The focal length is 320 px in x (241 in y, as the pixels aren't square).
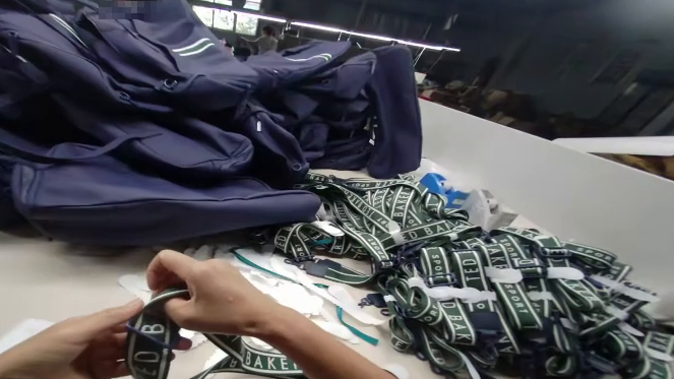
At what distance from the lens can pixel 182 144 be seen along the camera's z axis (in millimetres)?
643

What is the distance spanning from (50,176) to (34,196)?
0.06 meters

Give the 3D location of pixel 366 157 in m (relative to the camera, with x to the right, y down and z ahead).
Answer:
(0.096, -0.144, 1.290)

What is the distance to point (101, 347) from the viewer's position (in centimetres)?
20.3

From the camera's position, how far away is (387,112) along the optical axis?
1211 millimetres

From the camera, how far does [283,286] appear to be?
54.3 cm

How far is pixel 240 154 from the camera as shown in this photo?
2.393ft

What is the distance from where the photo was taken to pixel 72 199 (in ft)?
1.29

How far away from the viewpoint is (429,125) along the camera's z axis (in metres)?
1.53

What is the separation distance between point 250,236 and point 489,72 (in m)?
9.29

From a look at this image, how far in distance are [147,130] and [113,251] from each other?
323 millimetres

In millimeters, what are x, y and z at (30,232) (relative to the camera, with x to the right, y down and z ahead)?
(-601, 99, 517)

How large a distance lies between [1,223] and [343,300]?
0.68m

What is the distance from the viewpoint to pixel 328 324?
1.625 feet

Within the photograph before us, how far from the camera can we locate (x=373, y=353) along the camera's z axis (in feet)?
1.51

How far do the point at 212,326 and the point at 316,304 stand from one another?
337mm

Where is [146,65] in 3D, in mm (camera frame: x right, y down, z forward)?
(-368, -315, 639)
